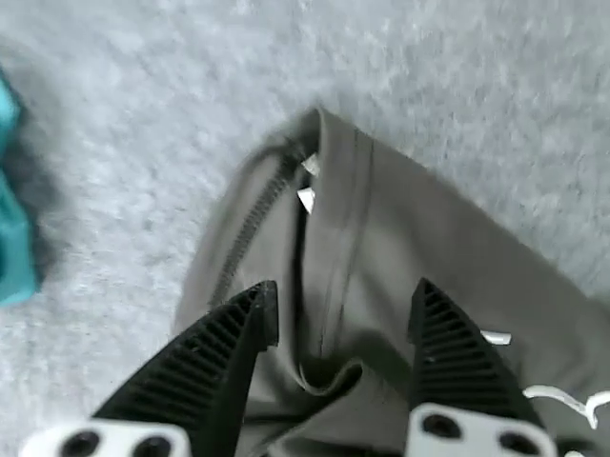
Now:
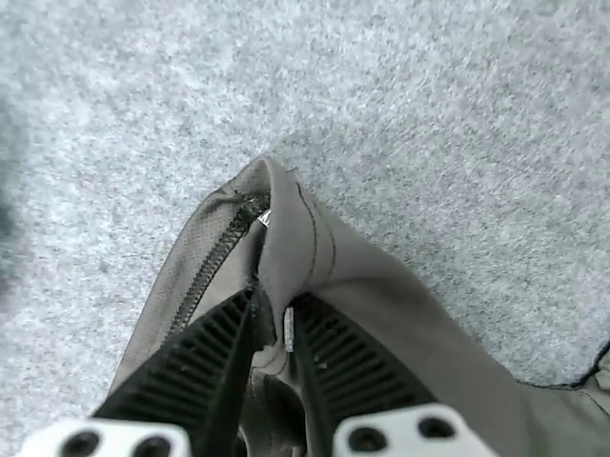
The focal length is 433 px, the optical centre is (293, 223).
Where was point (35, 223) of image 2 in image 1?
[77, 187]
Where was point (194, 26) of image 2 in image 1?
out of view
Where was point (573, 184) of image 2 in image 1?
out of view
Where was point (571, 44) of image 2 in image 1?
out of view
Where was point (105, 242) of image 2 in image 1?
[144, 199]
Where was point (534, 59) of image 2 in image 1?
out of view
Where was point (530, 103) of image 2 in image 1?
out of view
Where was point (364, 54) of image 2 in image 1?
out of view
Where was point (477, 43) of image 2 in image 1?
out of view
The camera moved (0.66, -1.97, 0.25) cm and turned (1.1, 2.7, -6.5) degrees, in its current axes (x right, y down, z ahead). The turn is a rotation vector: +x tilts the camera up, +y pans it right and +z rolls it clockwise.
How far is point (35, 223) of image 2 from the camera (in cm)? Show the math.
In image 1: (77, 187)
Lens distortion: small
With the camera's turn undone = (77, 187) rotated by (-1.1, -2.7, 6.5) degrees = (57, 169)
Shift in y = 169 - 223 = -54 px
Pixels from centre = 169 - 223 = -54 px
Depth = (focal length × move down - pixels from centre × move ahead) / shift = (433 × (-1.97) - (-54) × 0.25) / (-54) = (-853.01 - (-13.5)) / (-54) = -839.51 / (-54) = 15.5 cm
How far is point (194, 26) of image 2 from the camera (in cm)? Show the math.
In image 1: out of view, so can't triangulate
Depth ≈ 13.6 cm
